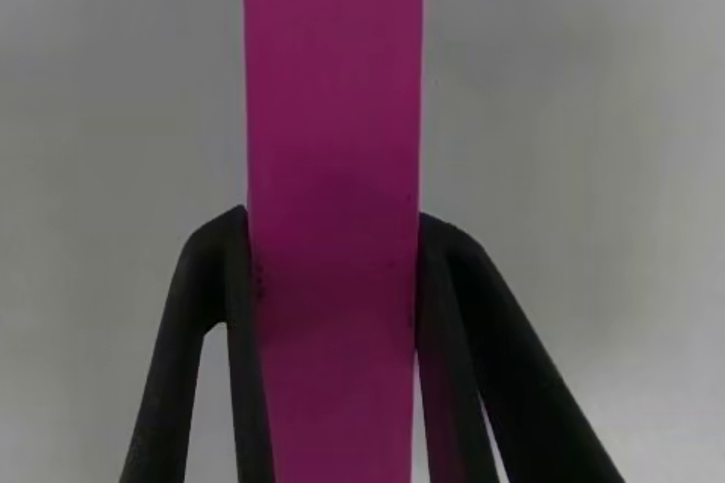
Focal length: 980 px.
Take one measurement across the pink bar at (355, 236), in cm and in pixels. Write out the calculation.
Physical span ≈ 2.0 cm
Edge pixels: (250, 236), (418, 236)
Span in pixels = 418 - 250 = 168 px
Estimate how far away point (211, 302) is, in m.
0.115
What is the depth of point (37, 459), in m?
0.158
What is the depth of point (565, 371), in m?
0.154
